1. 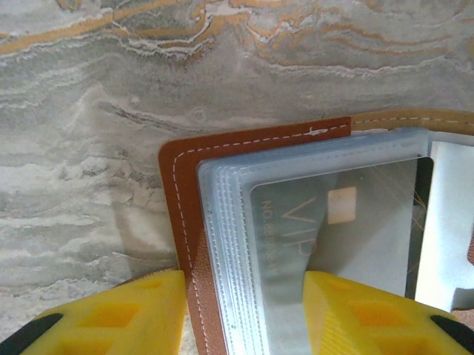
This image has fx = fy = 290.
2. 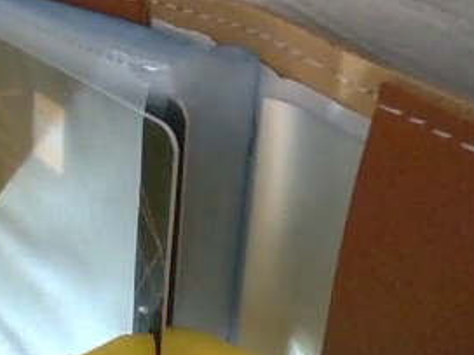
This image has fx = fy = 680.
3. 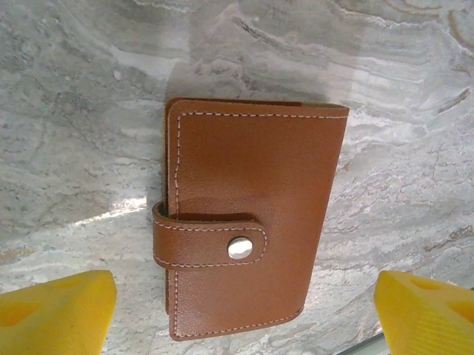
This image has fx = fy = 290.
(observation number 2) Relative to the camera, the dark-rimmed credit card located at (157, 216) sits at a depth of 3.5 in.
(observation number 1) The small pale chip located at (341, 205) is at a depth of 3.4 in.
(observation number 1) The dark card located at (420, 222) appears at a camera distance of 3.6 in.
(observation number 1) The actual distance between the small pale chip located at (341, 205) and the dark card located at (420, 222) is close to 1.1 in.
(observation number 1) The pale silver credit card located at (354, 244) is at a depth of 3.6 in.
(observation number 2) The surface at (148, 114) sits 3.4 in from the camera.
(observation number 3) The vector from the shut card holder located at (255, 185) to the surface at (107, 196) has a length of 2.2 in.
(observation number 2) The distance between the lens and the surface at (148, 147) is 3.4 in.
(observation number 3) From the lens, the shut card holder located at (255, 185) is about 4.3 in away.
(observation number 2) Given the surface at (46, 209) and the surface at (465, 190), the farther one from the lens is the surface at (46, 209).
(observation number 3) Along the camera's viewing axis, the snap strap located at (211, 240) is 4.3 in out.
